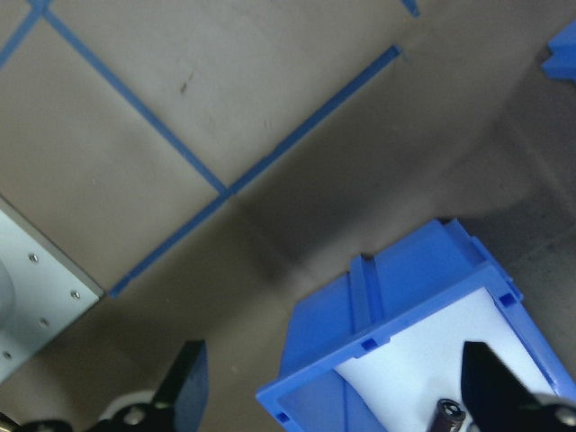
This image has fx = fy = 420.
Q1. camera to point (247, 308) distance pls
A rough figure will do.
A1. The distance between the lens and point (247, 308) is 0.46 m.

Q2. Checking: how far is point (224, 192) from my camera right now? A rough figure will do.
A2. By my estimate, point (224, 192) is 0.41 m from the camera.

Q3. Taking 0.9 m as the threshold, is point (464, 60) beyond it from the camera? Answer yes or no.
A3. no

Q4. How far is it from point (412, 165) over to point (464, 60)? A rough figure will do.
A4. The distance from point (412, 165) to point (464, 60) is 0.10 m.

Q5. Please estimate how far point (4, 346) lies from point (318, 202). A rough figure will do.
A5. The distance separating point (4, 346) and point (318, 202) is roughly 0.41 m.

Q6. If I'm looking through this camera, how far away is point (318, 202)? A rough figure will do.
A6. In camera coordinates, point (318, 202) has a depth of 0.41 m.

